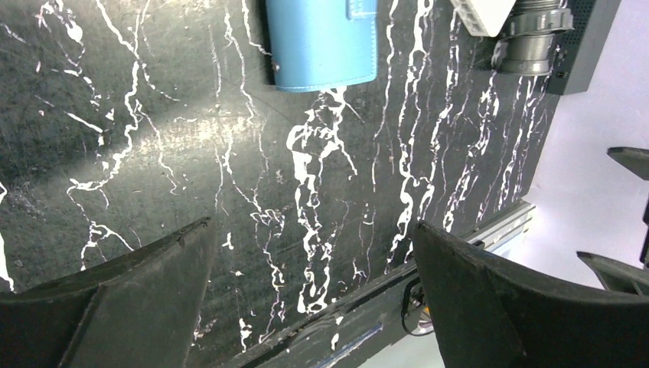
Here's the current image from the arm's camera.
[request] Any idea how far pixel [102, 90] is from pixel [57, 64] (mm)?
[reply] 21mm.
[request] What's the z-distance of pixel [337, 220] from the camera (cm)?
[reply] 33.0cm.
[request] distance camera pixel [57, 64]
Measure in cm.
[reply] 16.1cm.
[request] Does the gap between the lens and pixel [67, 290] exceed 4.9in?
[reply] Nope.
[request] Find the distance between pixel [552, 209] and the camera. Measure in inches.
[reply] 25.7in.
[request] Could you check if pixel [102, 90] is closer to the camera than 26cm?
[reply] Yep.
